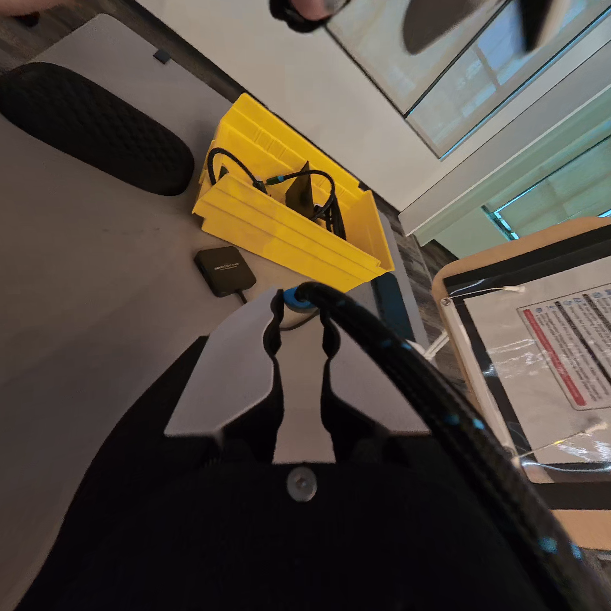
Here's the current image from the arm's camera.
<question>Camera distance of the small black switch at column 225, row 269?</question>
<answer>About 31.9 centimeters</answer>
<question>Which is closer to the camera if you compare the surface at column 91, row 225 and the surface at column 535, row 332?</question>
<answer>The surface at column 91, row 225</answer>
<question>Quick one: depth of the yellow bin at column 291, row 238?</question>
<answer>About 34.8 centimeters</answer>
